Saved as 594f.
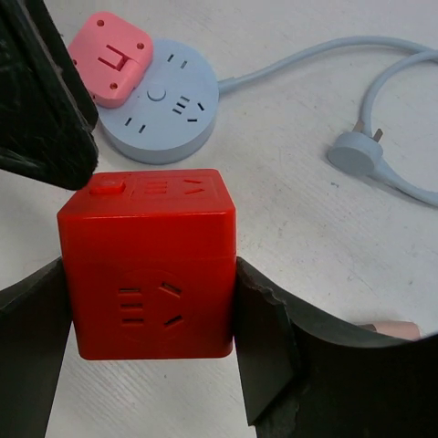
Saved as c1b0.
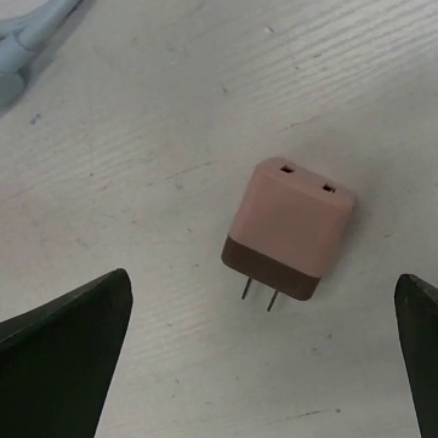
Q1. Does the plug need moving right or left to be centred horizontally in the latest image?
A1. left

